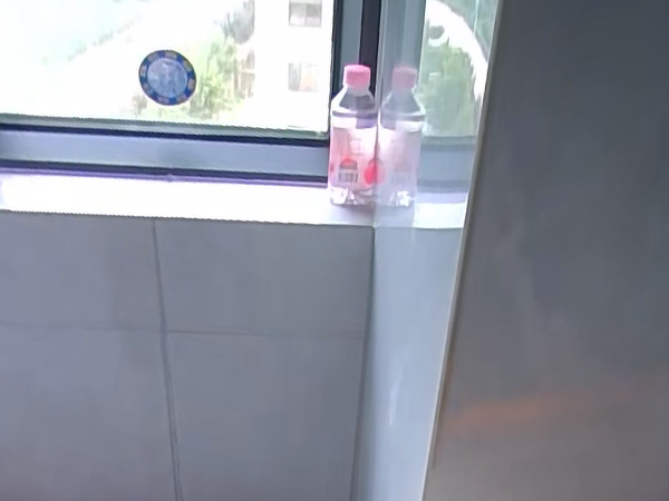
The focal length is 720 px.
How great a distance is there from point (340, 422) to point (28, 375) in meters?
0.426

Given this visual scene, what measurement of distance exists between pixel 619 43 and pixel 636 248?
0.115 m

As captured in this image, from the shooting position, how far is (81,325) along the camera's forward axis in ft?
2.996

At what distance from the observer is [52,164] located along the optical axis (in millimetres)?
902

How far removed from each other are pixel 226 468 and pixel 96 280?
0.357 meters

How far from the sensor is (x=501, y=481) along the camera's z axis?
444 mm

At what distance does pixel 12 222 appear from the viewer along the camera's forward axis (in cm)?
84.5

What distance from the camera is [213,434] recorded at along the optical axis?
1.028 meters

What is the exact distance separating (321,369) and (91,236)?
0.336 m

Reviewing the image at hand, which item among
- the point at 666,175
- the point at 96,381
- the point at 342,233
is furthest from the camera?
the point at 96,381

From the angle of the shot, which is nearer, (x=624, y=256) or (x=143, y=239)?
(x=624, y=256)

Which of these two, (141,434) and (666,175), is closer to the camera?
(666,175)

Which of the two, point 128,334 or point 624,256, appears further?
point 128,334

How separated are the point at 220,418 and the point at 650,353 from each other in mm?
729

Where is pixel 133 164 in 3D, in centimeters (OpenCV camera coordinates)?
(-25.0, -10.8, 89.3)

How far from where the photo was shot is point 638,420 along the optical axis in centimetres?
41.0

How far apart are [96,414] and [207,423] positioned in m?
0.154

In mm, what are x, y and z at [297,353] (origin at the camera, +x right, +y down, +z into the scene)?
(-49, 134, 929)

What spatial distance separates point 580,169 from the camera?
317mm

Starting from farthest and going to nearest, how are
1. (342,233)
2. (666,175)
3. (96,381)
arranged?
(96,381), (342,233), (666,175)

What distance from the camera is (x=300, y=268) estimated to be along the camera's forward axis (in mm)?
870

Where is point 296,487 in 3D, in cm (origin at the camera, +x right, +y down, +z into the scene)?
(-5.7, 35.1, 106.2)

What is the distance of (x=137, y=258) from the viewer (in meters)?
0.868
